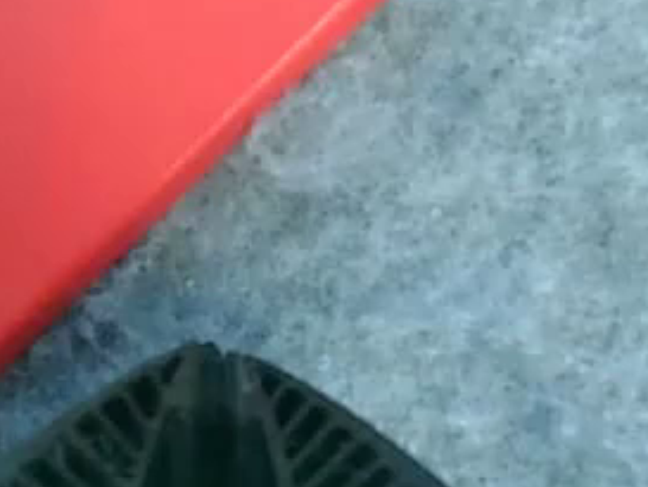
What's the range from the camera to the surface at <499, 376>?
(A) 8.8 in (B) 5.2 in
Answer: B
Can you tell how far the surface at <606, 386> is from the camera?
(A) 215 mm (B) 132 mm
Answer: B
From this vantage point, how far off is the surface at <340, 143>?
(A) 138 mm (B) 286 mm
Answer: A
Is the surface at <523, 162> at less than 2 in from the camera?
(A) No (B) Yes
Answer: A
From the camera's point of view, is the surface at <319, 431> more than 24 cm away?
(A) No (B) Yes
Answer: A
